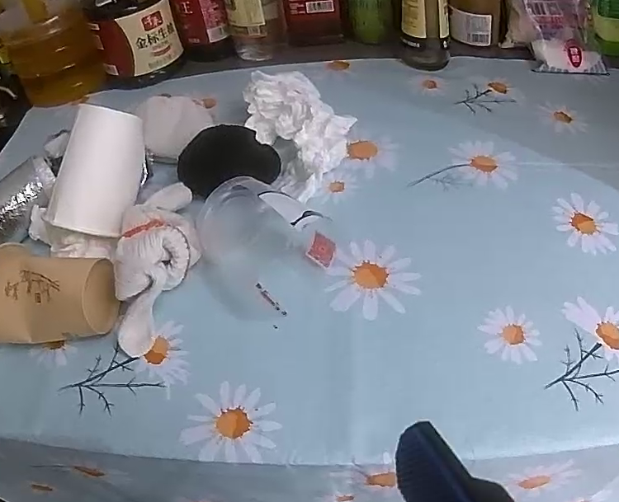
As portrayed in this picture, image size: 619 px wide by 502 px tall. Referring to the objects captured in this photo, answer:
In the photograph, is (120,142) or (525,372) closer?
(525,372)

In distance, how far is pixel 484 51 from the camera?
543 mm

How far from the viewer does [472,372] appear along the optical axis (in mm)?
288

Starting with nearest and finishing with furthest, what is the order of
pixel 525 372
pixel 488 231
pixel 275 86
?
pixel 525 372, pixel 488 231, pixel 275 86

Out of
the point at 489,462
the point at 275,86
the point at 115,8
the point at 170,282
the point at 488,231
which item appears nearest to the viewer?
the point at 489,462

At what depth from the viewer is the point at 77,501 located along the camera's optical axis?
437 mm

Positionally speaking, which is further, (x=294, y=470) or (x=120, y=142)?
(x=120, y=142)

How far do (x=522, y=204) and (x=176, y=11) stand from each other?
0.42m

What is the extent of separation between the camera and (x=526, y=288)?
1.065ft

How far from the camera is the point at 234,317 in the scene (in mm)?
323

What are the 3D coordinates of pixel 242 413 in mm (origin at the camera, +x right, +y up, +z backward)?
(-37, -93, -279)

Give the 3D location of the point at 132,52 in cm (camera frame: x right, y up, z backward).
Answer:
(-18.5, 22.6, -51.0)

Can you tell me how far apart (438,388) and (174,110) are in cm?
31.7

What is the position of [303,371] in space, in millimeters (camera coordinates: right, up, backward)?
(-2, -71, -295)

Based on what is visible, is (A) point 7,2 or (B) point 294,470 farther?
(A) point 7,2

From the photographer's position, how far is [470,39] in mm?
545

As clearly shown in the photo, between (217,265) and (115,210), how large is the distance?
84 millimetres

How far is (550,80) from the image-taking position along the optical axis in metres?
0.50

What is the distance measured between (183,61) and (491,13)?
373 mm

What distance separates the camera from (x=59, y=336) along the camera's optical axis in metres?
0.30

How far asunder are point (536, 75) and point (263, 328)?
42.5cm

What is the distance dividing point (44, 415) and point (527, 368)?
1.003 feet

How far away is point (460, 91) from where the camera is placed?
48.6cm
